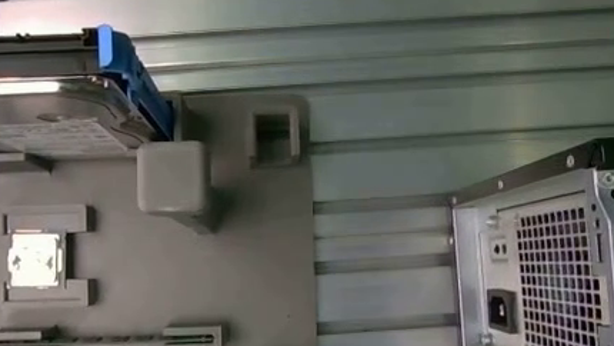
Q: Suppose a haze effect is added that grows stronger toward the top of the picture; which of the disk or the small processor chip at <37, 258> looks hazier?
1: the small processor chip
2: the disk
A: 2
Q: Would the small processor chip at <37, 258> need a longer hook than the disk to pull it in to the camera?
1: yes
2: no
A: 1
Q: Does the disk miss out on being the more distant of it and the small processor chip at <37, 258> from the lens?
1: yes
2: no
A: 1
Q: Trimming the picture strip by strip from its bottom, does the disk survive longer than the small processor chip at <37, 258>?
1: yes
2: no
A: 1
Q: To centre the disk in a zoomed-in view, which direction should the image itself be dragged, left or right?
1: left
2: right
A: 2
